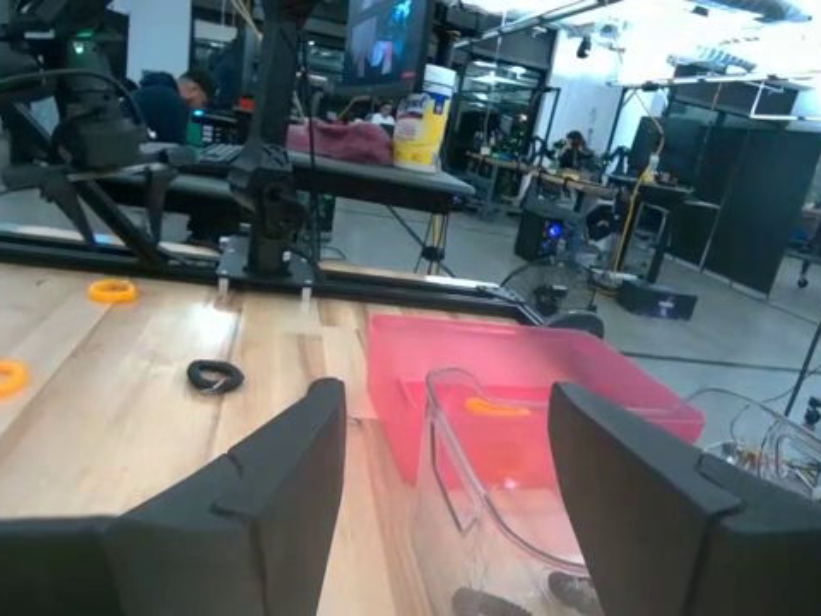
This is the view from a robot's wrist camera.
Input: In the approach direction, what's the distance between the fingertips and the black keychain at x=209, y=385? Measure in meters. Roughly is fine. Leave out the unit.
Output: 0.33
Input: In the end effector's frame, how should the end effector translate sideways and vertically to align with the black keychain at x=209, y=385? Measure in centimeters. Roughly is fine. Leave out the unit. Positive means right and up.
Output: [-18, -17]
